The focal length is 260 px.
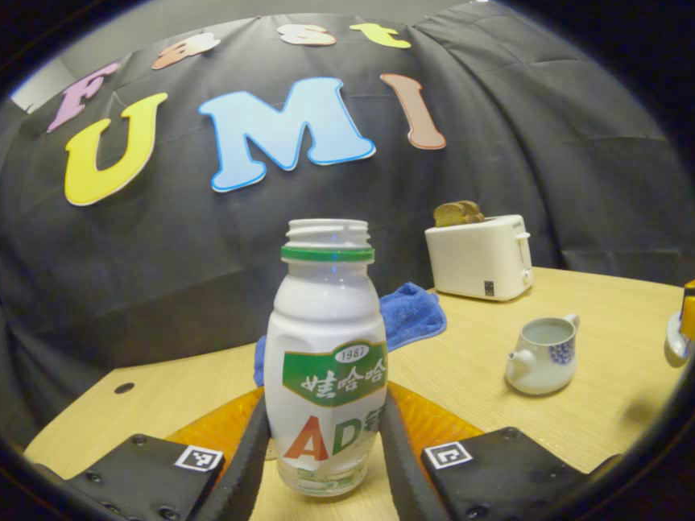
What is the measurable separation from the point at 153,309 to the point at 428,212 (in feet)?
2.217

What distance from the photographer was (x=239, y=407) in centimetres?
10.0

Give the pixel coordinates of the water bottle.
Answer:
(327, 358)

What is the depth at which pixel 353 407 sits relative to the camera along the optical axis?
9.1 cm

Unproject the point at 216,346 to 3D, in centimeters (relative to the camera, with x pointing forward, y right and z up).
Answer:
(48.0, -28.7, -21.6)

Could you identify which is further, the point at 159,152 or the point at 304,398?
the point at 159,152

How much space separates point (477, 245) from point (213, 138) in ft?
1.878

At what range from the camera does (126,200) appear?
39.4cm

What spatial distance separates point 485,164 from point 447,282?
1.326 feet

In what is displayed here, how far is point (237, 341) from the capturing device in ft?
1.602

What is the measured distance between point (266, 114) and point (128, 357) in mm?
752

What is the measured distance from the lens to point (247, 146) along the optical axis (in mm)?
445

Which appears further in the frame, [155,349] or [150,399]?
[155,349]

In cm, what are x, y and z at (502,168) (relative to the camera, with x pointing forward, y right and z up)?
(59.6, 45.5, 30.3)

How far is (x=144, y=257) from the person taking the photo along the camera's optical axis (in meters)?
0.417

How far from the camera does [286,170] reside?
0.471 meters

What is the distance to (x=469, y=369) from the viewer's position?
0.266m

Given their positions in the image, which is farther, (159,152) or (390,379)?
(159,152)
